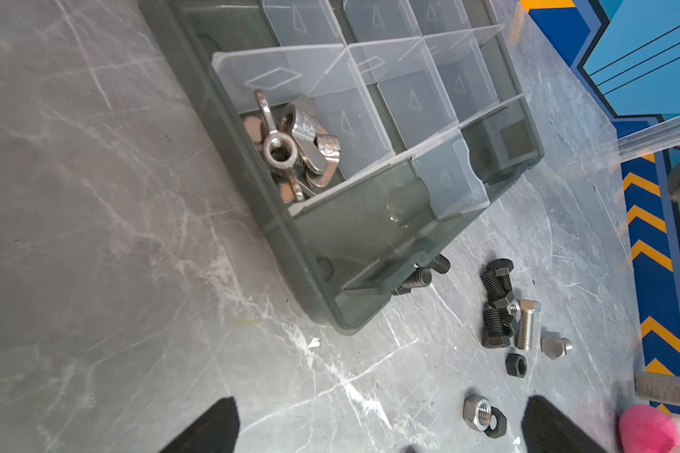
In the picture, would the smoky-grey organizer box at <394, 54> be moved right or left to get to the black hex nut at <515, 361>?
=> right
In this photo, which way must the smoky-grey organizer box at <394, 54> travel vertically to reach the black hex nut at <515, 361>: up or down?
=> down
